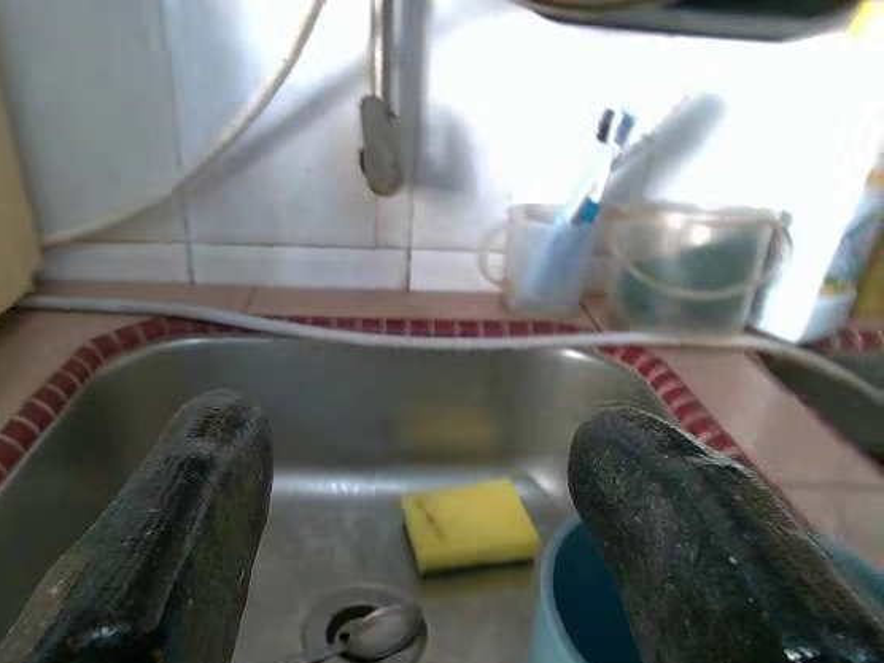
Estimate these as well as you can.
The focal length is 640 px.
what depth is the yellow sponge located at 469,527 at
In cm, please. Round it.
~49 centimetres.
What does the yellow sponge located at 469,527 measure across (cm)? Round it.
~10 centimetres.
